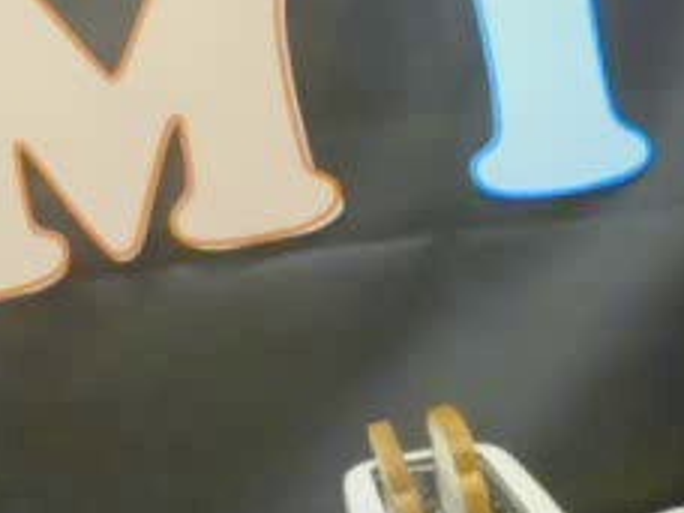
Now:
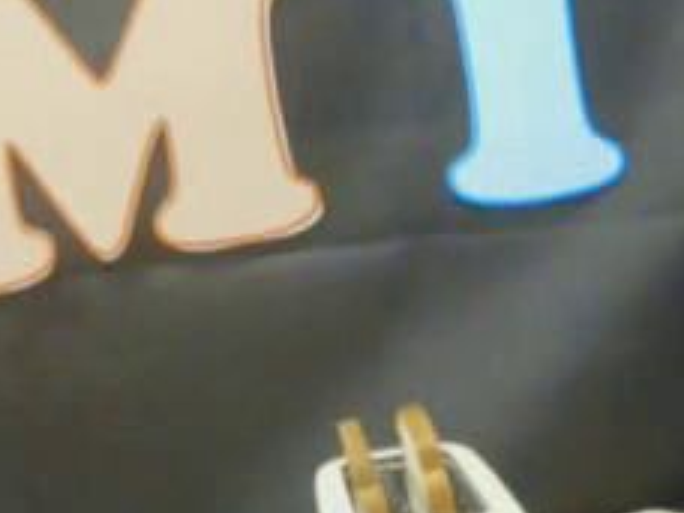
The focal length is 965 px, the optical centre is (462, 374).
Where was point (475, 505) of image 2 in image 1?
[513, 509]
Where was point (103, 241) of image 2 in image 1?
[118, 241]
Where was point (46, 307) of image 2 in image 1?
[60, 310]
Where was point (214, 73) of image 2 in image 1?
[229, 67]
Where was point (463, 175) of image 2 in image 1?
[486, 168]
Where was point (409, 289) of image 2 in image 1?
[433, 285]
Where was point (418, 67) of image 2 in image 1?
[437, 58]
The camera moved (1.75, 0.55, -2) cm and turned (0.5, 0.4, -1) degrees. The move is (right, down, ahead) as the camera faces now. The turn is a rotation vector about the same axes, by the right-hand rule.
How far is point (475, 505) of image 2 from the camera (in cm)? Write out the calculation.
Same point in image 1: (513, 509)
Lens distortion: too large to triangulate
Depth by eye ~ 62.6 cm
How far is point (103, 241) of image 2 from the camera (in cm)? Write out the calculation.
Same point in image 1: (118, 241)
Lens distortion: too large to triangulate
Depth by eye ~ 80.1 cm
